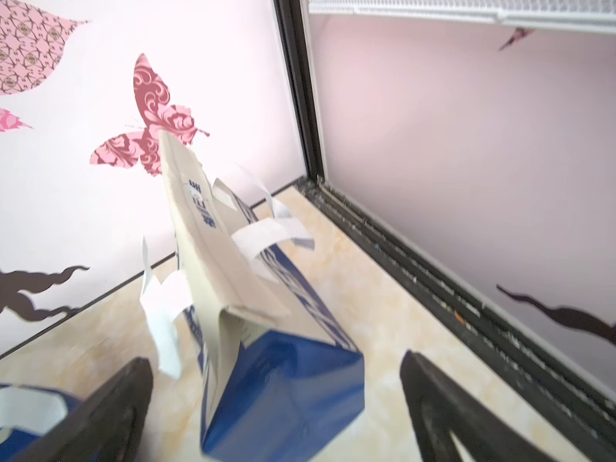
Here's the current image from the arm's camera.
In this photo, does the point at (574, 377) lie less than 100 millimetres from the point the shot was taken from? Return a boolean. False
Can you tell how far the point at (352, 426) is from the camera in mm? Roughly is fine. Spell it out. Two hundred eighty-five millimetres
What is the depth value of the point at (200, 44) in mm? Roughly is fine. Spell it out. Three hundred seventy-two millimetres
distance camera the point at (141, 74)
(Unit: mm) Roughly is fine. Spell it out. Three hundred forty-eight millimetres
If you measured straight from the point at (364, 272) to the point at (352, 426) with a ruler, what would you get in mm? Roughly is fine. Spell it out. One hundred eighty millimetres
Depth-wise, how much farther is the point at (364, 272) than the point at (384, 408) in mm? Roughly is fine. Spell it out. One hundred eight millimetres
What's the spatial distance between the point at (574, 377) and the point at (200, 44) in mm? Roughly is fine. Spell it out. Six hundred twelve millimetres
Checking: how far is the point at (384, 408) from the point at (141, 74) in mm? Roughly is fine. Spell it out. Five hundred twelve millimetres
